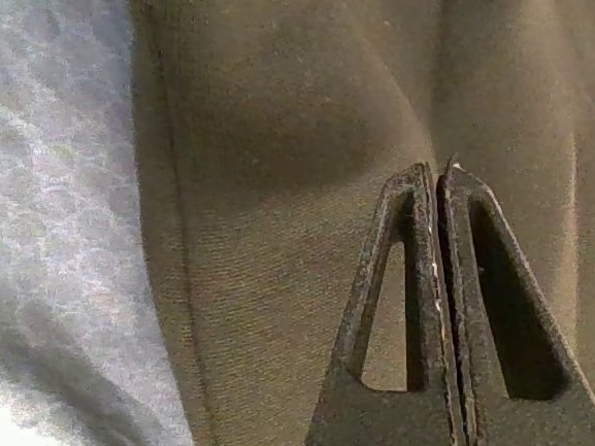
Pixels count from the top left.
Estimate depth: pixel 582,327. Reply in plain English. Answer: The camera is separated from pixel 582,327 by 18.2 cm.
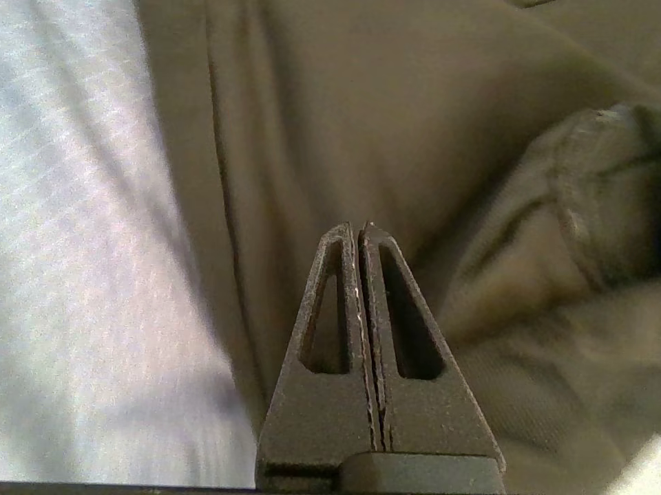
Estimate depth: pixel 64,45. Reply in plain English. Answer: The camera is separated from pixel 64,45 by 18.7 cm.
